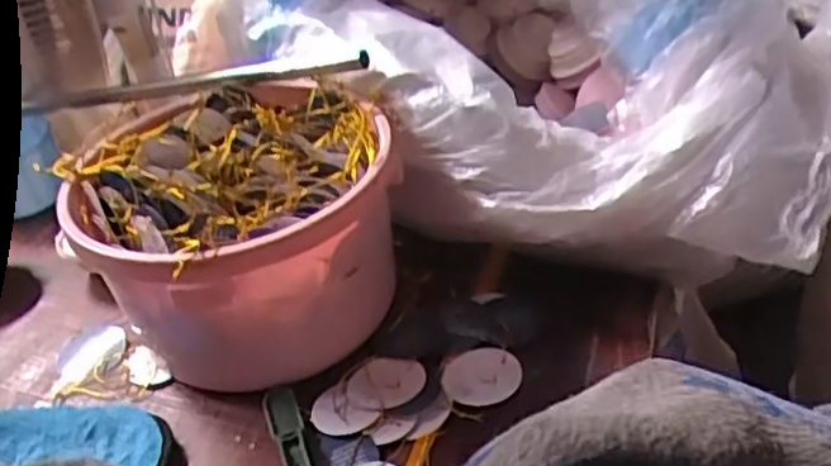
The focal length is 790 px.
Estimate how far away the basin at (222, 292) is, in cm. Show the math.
Endpoints: (55, 250), (398, 171)
Real size ≈ 25.7 cm
Size in the image = √((398 − 55)² + (250 − 171)²) = 352 px
Distance = focal length × real size / size in the image = 790 × 25.7 / 352 = 57.7 cm
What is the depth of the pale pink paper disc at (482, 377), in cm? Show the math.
Endpoints: (441, 377), (522, 377)
Real size ≈ 5.5 cm
Size in the image = 522 − 441 = 81 px
Distance = focal length × real size / size in the image = 790 × 5.5 / 81 = 53.6 cm
